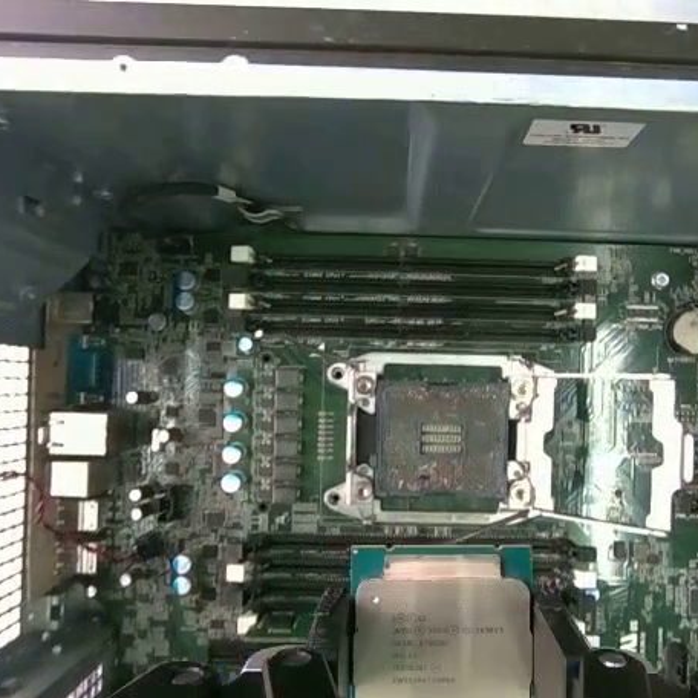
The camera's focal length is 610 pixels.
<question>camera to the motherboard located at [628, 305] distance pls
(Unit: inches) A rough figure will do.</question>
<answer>11</answer>
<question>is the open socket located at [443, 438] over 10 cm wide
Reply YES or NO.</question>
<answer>NO</answer>
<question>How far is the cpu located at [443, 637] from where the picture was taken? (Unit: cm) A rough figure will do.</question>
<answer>15</answer>
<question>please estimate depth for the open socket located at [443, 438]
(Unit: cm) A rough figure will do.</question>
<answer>27</answer>
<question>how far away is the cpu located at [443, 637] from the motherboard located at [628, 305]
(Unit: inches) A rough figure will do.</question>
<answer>7</answer>
